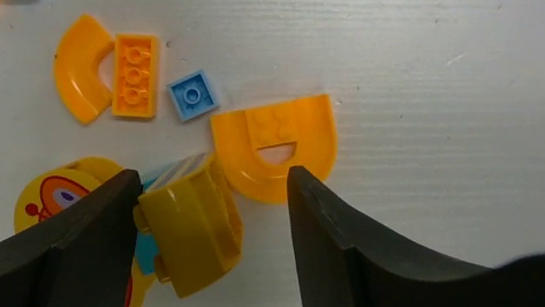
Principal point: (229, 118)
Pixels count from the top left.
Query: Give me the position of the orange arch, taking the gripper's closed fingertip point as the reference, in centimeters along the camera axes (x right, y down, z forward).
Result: (2.3, -0.9, 3.1)
